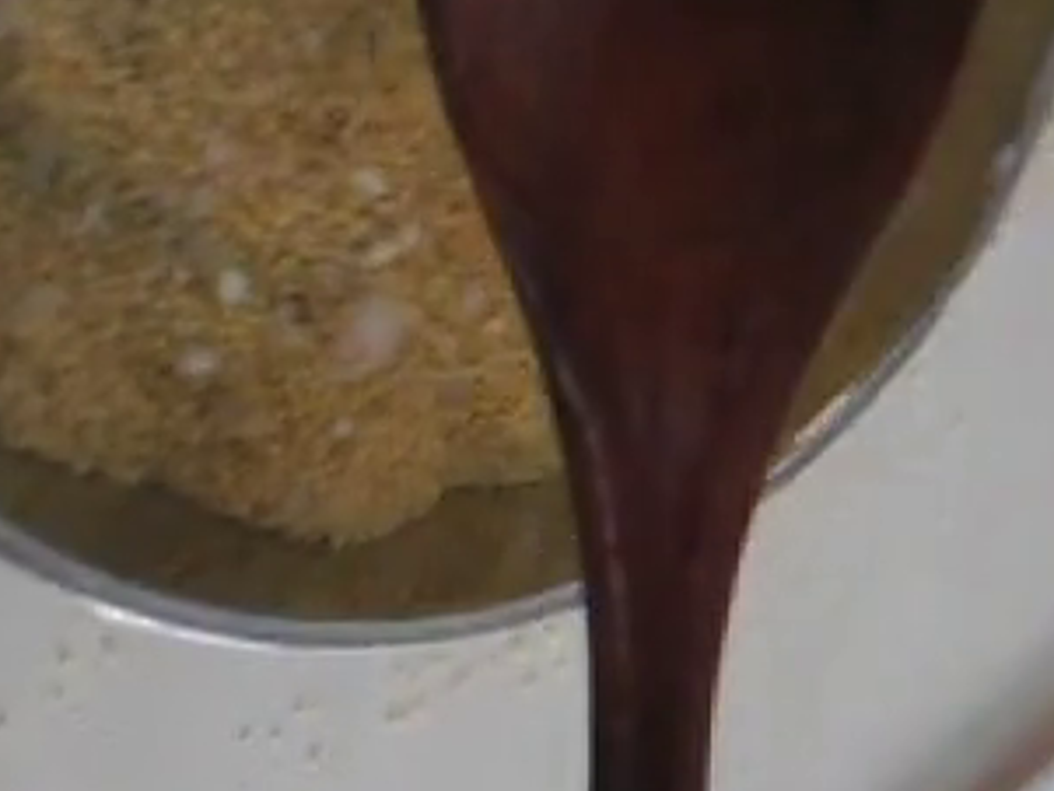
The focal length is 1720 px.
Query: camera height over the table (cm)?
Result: 19.5cm.
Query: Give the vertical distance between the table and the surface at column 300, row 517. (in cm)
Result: 5.2cm.
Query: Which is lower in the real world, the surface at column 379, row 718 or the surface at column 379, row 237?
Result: The surface at column 379, row 718.
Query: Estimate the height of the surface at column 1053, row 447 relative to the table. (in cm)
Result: 0.0cm.
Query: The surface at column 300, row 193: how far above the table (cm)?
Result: 4.4cm.
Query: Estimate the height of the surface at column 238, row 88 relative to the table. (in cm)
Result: 4.2cm.
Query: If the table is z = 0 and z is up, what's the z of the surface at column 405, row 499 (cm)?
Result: 5.1cm.
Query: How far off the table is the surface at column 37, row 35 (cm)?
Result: 4.5cm.
